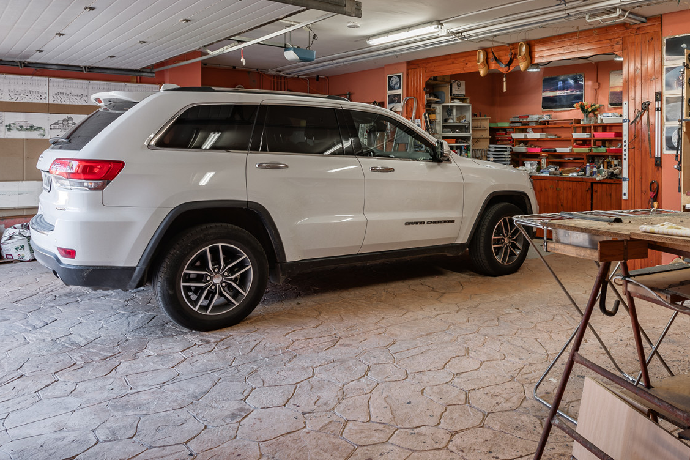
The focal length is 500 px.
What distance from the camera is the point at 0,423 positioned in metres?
2.98

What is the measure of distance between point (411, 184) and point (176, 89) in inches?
81.5

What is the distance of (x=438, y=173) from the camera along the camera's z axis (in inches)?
187

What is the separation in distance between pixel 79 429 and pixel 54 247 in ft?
4.70

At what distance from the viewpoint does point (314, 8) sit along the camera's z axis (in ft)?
14.1

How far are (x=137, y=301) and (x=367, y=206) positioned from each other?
7.30 ft

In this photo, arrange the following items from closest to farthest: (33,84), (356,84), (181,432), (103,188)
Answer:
(181,432), (103,188), (33,84), (356,84)

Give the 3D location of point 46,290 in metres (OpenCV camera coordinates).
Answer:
(-2.84, 0.53, 5.70)

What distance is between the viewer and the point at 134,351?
384 centimetres

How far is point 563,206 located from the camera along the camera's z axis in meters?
8.47

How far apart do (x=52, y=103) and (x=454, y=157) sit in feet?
20.0

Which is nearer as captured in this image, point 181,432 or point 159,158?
point 181,432

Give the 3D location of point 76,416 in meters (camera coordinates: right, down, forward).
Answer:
(-1.31, 0.92, 2.98)

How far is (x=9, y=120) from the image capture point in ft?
25.4

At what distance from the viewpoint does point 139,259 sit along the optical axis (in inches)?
149

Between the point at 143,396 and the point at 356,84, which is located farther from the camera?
the point at 356,84

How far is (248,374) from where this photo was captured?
3322mm

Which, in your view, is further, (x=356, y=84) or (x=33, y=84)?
(x=356, y=84)

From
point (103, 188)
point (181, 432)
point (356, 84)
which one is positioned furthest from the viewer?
point (356, 84)

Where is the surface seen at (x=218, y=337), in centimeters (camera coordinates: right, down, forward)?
(-85, 74, 396)

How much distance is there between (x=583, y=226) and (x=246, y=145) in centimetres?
289

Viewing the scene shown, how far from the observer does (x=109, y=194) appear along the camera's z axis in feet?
11.9

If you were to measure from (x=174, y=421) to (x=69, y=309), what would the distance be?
2.56 metres
